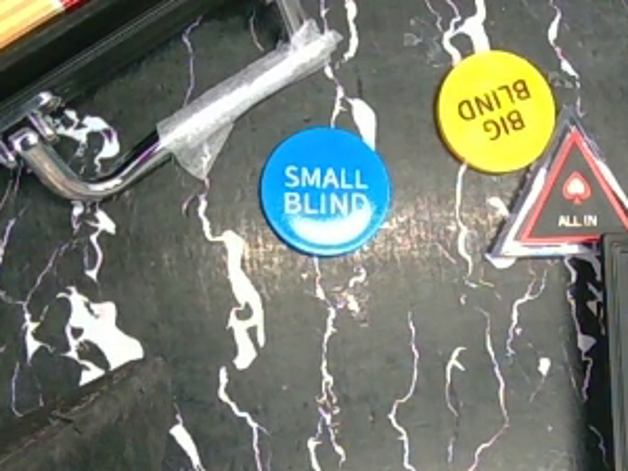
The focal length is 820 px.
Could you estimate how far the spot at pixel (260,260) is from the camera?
Roughly 32.1 centimeters from the viewpoint.
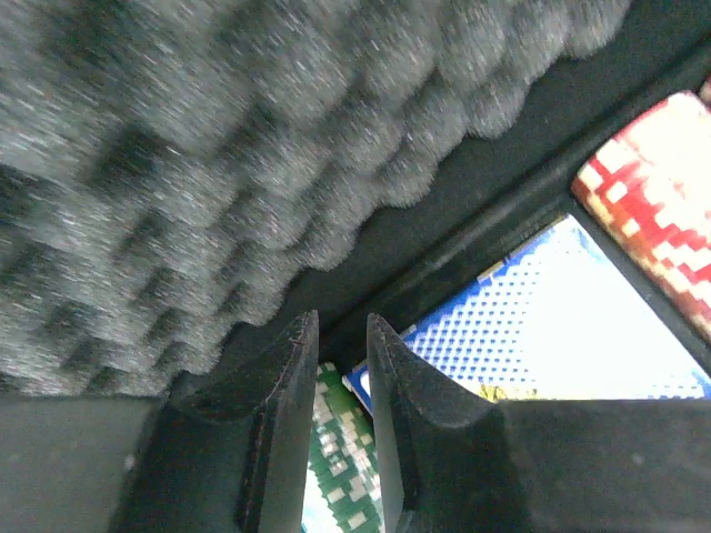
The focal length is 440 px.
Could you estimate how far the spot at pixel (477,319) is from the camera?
Roughly 14.9 centimeters from the viewpoint.
